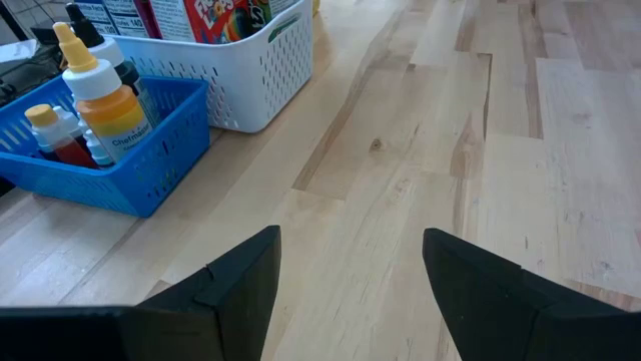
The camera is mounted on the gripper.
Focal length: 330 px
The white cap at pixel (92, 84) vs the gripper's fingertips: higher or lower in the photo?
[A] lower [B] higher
B
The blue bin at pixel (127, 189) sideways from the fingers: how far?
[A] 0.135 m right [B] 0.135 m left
B
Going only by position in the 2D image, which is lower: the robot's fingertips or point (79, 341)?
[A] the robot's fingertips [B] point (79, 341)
B
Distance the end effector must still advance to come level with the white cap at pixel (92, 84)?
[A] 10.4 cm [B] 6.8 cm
A
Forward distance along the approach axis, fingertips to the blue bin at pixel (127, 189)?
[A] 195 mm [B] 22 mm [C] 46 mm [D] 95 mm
D
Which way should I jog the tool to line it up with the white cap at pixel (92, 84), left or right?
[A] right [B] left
B
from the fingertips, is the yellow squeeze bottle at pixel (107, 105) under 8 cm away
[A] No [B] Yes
A
